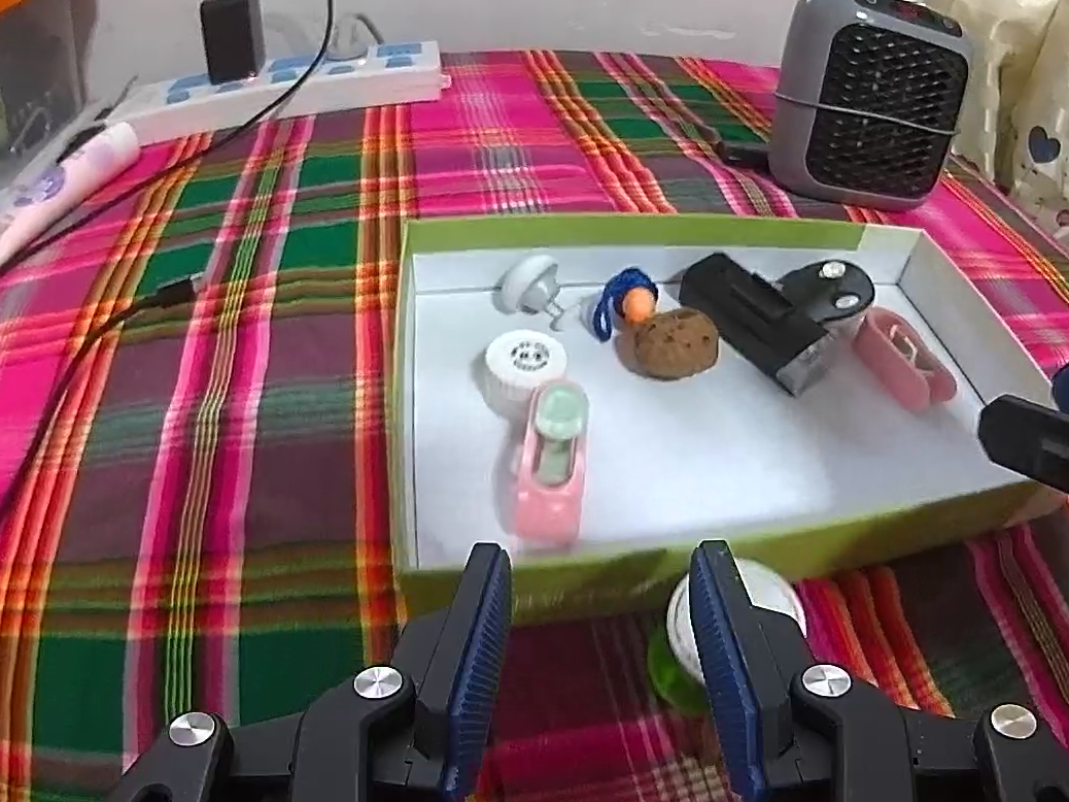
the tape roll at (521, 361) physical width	3.0cm
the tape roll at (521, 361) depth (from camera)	20.3cm
